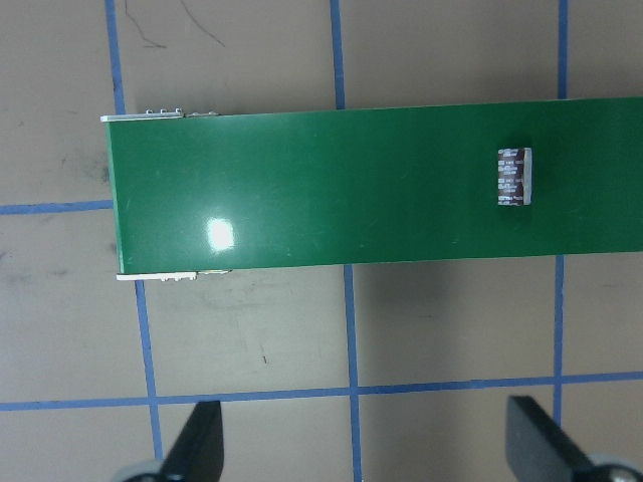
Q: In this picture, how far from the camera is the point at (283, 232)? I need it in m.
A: I'd estimate 0.456m.
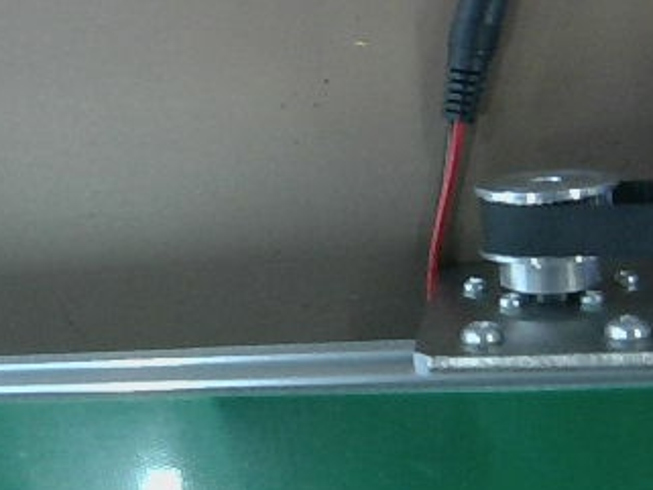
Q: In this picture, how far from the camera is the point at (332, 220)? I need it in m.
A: I'd estimate 0.234m.
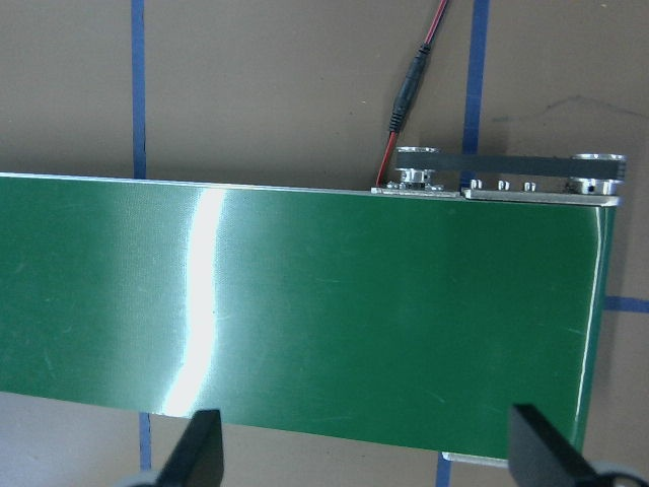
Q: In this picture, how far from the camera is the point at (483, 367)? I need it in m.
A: I'd estimate 0.267m.
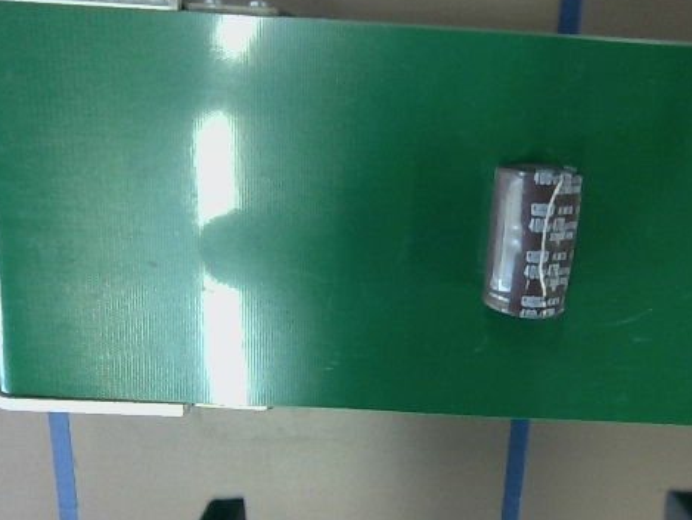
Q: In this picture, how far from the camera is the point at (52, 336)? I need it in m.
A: I'd estimate 0.277m.
